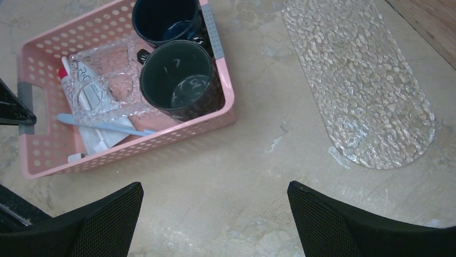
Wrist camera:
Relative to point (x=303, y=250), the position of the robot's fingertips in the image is higher.
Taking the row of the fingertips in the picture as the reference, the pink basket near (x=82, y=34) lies above it.
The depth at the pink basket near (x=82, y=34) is 38.1 centimeters.
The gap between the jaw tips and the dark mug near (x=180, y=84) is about 21.9 centimeters.
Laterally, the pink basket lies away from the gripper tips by 20.6 centimeters to the left.
